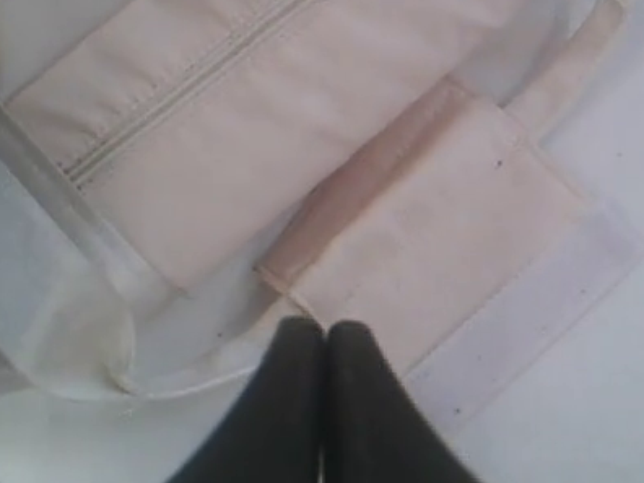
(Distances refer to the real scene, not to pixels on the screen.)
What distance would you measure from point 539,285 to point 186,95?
0.15 metres

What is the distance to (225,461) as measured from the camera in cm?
8.1

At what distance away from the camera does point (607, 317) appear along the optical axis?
11.79 inches

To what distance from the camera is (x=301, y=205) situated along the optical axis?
308 millimetres

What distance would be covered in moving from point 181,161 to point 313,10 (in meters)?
0.07

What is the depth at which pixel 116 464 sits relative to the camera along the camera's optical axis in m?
0.33

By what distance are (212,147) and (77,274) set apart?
0.06 meters

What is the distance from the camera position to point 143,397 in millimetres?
315

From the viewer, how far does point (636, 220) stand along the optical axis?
300 mm

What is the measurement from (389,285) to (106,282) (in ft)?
0.33

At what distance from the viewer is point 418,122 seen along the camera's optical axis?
0.986 ft

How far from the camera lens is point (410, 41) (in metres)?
0.27

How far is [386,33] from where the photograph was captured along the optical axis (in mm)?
266

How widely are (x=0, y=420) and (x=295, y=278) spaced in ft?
0.47

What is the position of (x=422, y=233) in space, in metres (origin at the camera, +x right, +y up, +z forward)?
(0.037, 0.003, 0.299)

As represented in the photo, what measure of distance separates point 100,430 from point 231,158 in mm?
134

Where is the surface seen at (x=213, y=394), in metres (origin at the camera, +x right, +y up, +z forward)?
(-0.043, -0.060, 0.324)

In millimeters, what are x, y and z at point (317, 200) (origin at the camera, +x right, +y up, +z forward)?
(-2, 16, 306)
